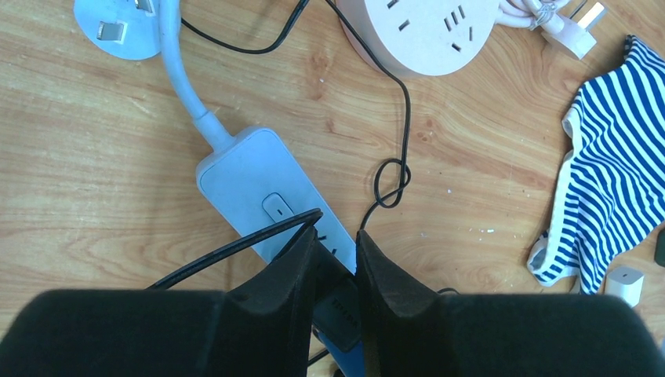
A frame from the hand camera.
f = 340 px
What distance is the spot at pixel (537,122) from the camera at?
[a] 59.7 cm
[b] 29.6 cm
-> b
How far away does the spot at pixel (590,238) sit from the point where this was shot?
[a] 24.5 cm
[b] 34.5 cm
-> b
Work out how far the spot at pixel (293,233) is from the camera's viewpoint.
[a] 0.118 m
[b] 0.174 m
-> b
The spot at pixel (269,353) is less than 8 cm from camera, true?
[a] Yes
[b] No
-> a
